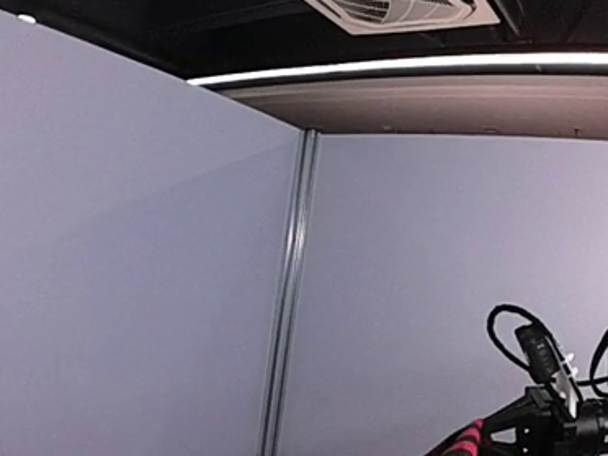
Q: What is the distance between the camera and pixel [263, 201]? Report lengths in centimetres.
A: About 107.8 cm.
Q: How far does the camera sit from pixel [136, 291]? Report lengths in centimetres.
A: I'd say 84.5 cm.
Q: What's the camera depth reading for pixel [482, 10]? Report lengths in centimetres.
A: 294.4 cm.
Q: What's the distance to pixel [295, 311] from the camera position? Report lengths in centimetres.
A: Pixel [295, 311] sits about 113.6 cm away.
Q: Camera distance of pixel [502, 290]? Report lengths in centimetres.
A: 90.6 cm, roughly.
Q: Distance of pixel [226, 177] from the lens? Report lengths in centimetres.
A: It's roughly 99.2 cm from the lens.
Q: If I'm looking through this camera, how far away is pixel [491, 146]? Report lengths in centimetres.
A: I'd estimate 95.1 cm.
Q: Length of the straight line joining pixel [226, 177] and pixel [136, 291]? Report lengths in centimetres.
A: Somewhere around 26.3 cm.
